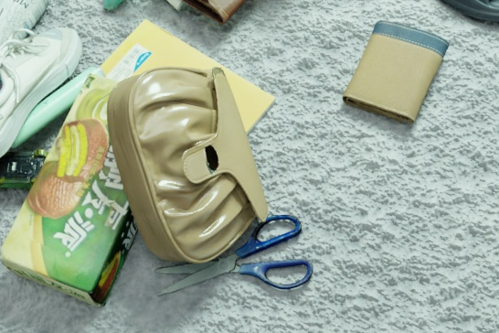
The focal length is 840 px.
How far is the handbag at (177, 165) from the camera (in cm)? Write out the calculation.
Opposite edges: (153, 69), (211, 260)
Real size ≈ 20.7 cm
Size in pixels = √((211 - 153)² + (260 - 69)²) = 200 px
Distance = focal length · real size / size in pixels = 840 · 20.7 / 200 = 86.9 cm
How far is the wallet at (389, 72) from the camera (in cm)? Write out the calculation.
Opposite edges: (415, 28), (376, 113)
Real size ≈ 10.8 cm
Size in pixels = √((415 - 376)² + (113 - 28)²) = 94 px
Distance = focal length · real size / size in pixels = 840 · 10.8 / 94 = 96.5 cm
